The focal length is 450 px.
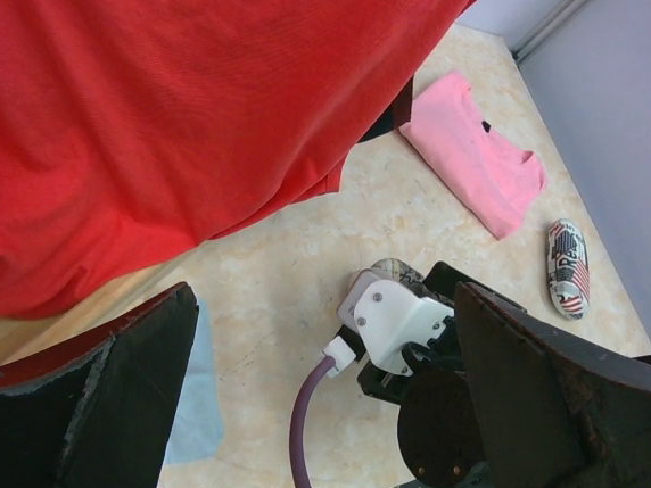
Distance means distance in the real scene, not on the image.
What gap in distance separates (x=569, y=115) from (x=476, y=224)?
0.43 meters

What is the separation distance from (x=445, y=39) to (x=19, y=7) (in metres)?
0.74

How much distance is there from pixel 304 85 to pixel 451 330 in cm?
18.5

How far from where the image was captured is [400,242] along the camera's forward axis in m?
0.55

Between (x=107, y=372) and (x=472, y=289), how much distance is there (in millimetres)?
101

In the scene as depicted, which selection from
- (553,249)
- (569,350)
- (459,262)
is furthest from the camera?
(553,249)

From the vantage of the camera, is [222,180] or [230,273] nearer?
[222,180]

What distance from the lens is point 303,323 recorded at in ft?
1.46

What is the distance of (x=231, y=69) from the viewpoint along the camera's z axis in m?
0.25

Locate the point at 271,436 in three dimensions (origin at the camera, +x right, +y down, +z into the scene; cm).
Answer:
(-4.7, 16.7, 38.7)

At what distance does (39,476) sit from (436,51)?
830 millimetres

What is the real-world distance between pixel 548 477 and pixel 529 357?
0.02m

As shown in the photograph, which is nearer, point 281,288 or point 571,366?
point 571,366

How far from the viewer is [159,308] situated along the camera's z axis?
12.0 centimetres

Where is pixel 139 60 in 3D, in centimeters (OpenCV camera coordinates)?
(-10.6, -10.4, 24.9)

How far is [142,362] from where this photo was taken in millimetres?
107

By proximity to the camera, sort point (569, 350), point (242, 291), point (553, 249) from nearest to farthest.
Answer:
point (569, 350), point (242, 291), point (553, 249)

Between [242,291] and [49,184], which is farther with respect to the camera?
[242,291]

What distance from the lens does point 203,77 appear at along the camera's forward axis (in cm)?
25.9

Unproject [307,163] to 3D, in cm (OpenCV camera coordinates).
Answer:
(-1.3, -5.7, 31.3)

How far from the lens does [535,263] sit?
2.134ft

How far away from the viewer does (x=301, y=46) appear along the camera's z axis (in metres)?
0.24

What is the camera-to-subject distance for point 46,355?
0.289 feet
